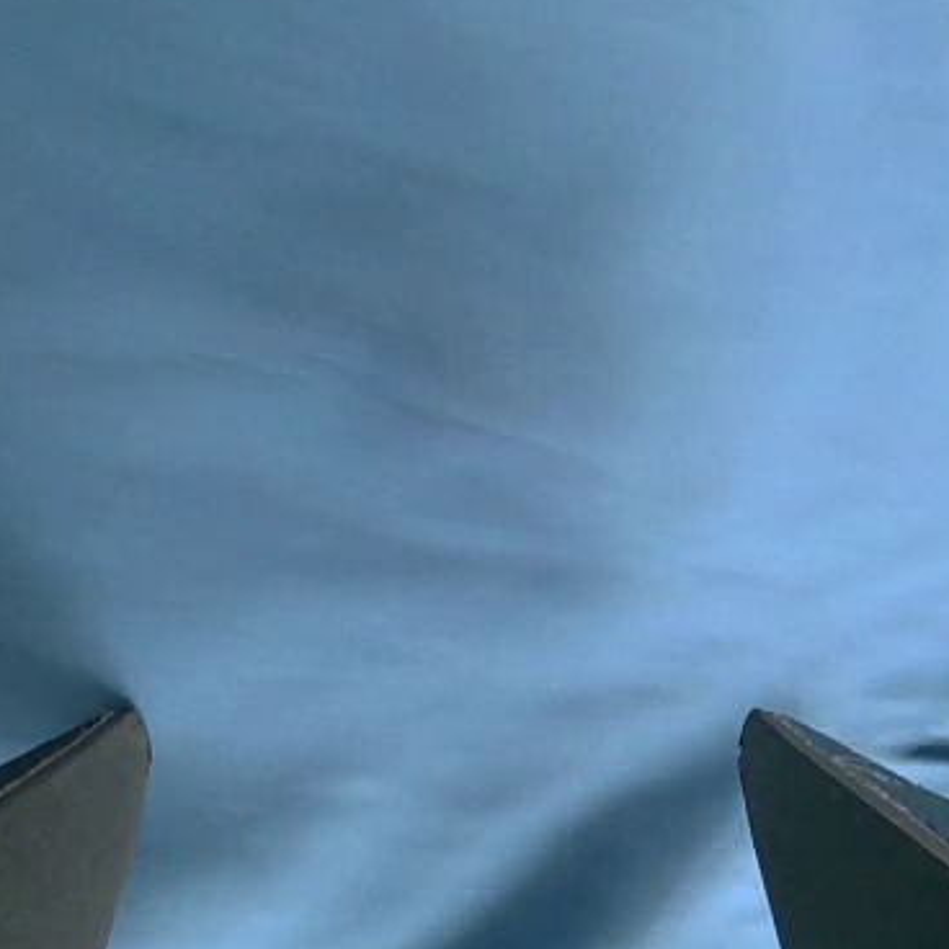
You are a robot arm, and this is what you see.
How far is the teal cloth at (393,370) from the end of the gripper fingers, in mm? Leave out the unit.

52

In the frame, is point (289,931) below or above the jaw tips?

below

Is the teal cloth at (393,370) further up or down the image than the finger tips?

up

